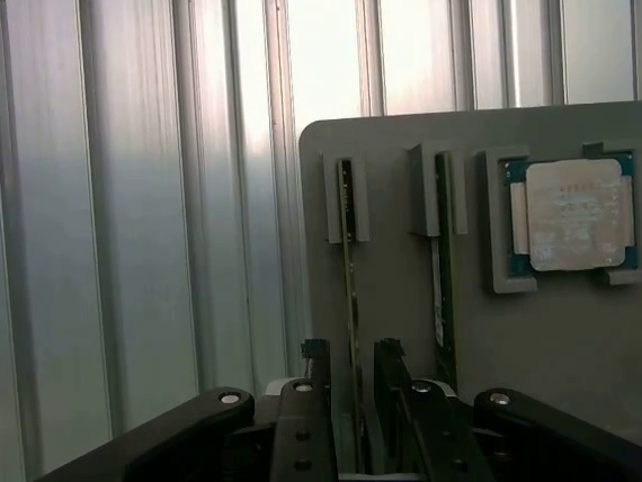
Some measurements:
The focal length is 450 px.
> 7cm of clearance, enough for the square silver processor chip @ (572,216)? Answer in JSON.
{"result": true}
> Work out how far the ram @ (351,278) is from the camera's viewpoint. (in centimetres) Answer in JSON.
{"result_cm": 17.8}
> what is distance between the square silver processor chip @ (572,216) and the ram @ (351,278)
(in centimetres) Answer in JSON.
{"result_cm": 9.0}
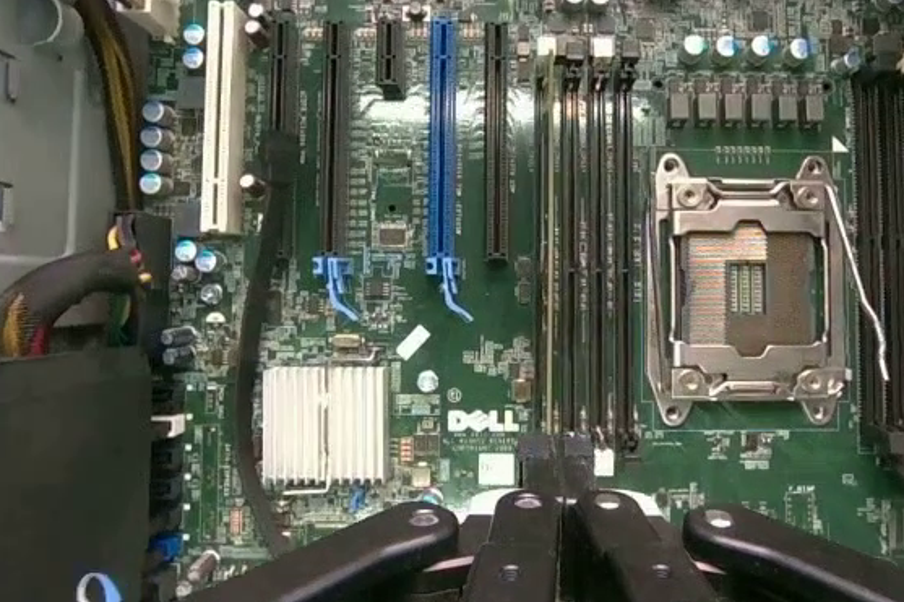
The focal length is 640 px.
> 3cm of clearance, enough for the silver heatsink @ (327,424)? Answer in JSON.
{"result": false}
> Work out how far the socket @ (744,284) is from the camera's viewpoint. (in centimetres) Answer in JSON.
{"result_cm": 24.4}
> what is distance between the silver heatsink @ (327,424) and the socket @ (744,284)
(in centimetres) Answer in JSON.
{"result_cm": 16.6}
